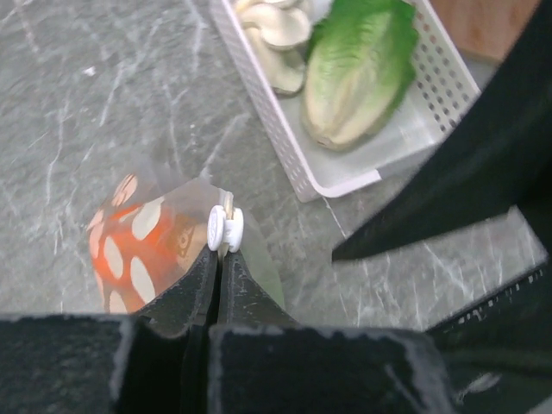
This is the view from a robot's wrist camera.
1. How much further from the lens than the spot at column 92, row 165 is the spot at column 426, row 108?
About 3.0 inches.
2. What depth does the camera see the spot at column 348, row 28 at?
I'd estimate 15.0 inches.
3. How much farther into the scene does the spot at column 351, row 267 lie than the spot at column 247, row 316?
Approximately 13.6 inches.
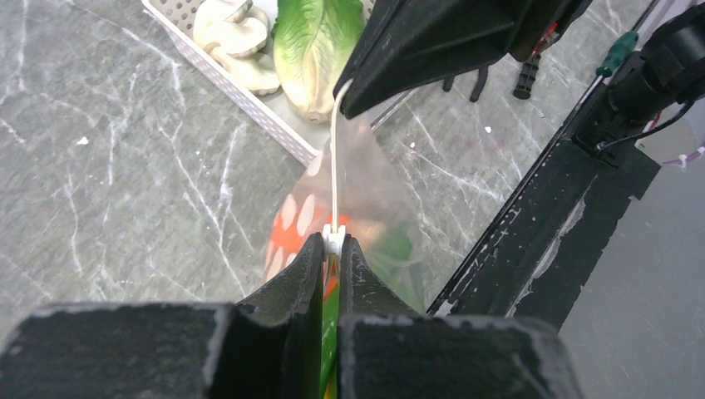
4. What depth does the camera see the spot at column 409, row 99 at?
I'd estimate 18.8 inches.
